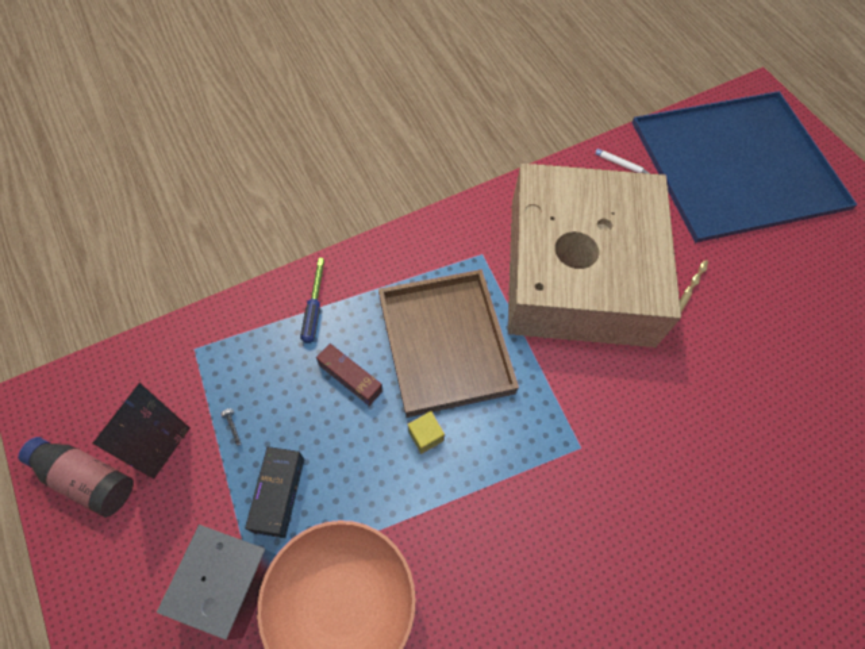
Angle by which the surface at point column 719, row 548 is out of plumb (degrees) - 90 deg
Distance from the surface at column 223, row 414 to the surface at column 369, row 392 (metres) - 0.16 metres
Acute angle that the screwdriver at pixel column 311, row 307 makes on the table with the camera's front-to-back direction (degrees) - 1 deg
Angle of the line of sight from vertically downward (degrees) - 26 deg
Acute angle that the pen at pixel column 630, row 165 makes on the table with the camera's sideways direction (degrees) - 30 deg
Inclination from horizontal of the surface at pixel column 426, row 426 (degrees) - 0 deg
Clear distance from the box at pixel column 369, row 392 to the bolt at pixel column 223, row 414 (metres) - 0.11 metres
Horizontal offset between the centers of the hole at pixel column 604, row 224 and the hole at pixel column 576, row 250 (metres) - 0.05 metres
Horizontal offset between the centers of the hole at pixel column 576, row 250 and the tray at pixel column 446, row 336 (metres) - 0.17 metres
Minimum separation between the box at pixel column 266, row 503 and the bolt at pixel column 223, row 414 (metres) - 0.04 metres
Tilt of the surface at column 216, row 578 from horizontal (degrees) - 0 deg
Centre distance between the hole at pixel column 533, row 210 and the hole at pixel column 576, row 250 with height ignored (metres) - 0.07 metres
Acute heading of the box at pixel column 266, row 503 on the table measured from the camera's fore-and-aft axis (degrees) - 5 deg
